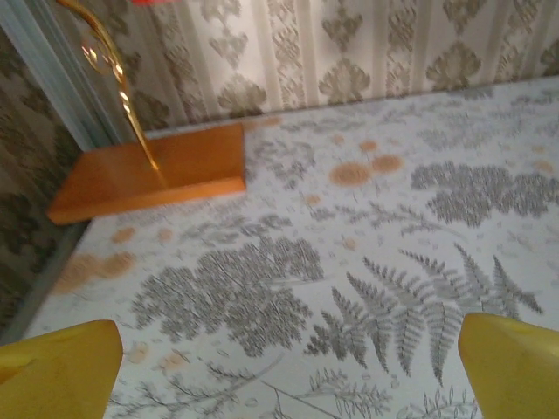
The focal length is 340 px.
The surface at (24,164) is more remote from the camera than the surface at (236,218) by 0.054 m.
The distance from the camera to the surface at (441,231) comes out to 0.279 m.
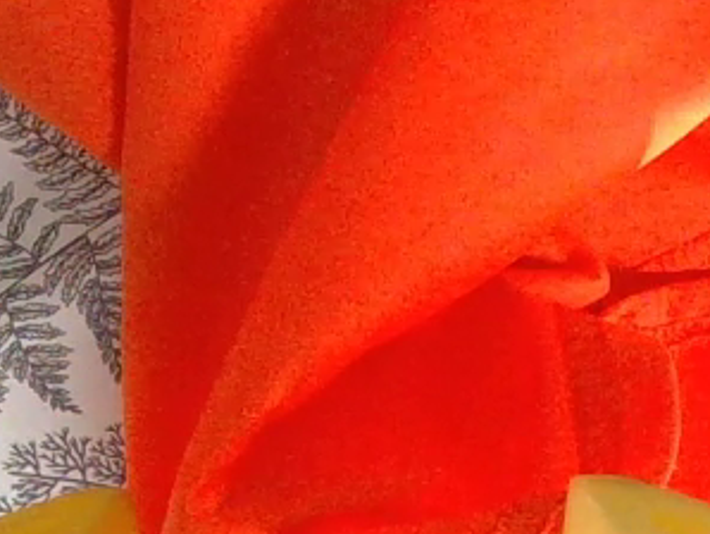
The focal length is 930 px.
The surface at (103,344) is more remote from the camera than the surface at (189,239) by 0.024 m.
The distance from the camera to the surface at (256,532) comes out to 0.133 m.
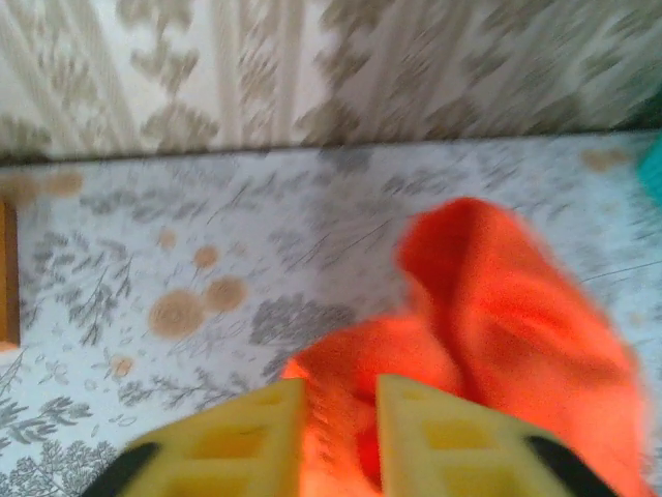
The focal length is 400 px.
The surface at (535,126) is more remote from the camera than the surface at (457,34) by 0.145 m.
The distance from the camera to the surface at (129,410) comes out to 0.286 m.
